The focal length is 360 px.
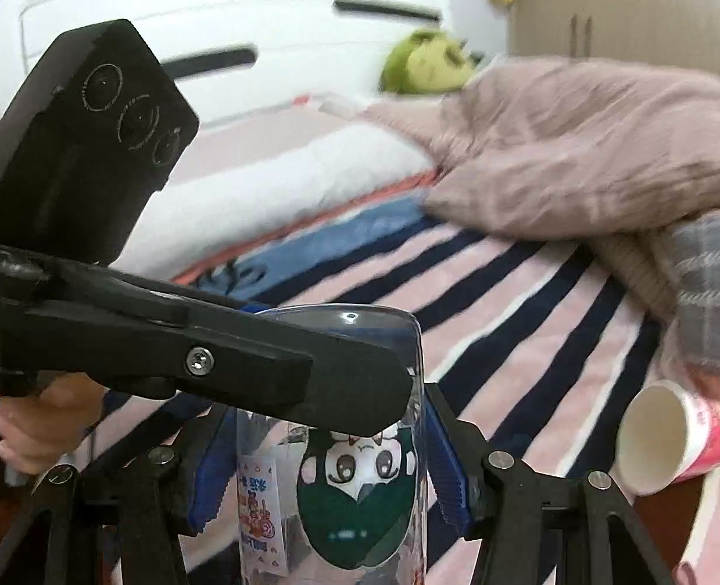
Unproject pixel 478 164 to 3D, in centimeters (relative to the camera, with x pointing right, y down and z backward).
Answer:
(18.0, -19.1, -49.1)

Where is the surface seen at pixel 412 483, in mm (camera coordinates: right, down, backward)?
(14, 48, -81)

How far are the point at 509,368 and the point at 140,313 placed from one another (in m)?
0.30

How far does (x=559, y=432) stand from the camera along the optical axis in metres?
0.24

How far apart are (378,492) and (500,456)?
0.03m

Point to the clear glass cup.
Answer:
(333, 488)

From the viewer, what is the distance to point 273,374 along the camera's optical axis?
5.9 centimetres

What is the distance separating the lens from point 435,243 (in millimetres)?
463

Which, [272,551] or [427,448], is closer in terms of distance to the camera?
[272,551]

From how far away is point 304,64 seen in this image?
31.24 inches

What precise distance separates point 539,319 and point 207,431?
0.35 meters

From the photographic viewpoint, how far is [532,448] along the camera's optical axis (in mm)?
233

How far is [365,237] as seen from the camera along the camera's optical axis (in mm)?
472

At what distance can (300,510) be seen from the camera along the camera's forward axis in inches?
2.97

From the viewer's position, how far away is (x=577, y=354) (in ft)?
1.00

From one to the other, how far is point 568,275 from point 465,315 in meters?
0.19

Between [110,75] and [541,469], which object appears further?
[541,469]
